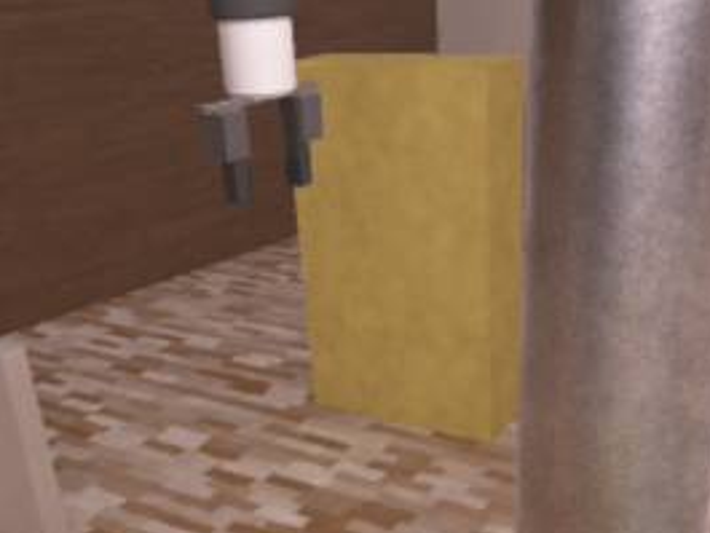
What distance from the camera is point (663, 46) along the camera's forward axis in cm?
23.9

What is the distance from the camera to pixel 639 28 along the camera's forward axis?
23.9cm

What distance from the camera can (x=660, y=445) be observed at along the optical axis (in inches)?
11.00

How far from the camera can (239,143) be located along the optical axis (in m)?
0.736

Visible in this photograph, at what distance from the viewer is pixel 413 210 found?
2214 mm

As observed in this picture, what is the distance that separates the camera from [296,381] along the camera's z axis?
8.961 ft

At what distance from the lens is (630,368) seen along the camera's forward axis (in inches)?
10.68
